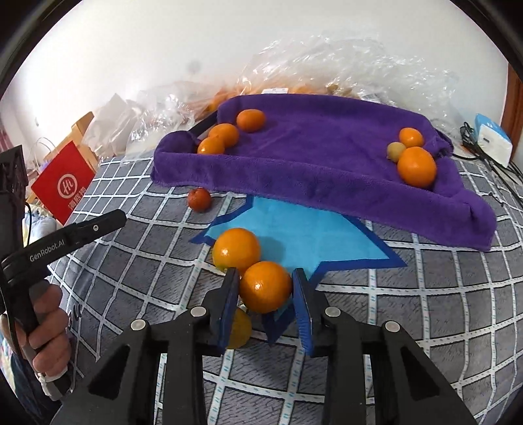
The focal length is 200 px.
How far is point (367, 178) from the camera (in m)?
0.131
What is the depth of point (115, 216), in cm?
15.2
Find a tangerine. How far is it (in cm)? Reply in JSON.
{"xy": [237, 248], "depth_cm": 12.6}
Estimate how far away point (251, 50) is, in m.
0.336
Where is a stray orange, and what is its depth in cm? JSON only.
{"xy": [265, 286], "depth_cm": 10.2}
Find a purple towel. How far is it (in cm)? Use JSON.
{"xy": [318, 152], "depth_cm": 21.3}
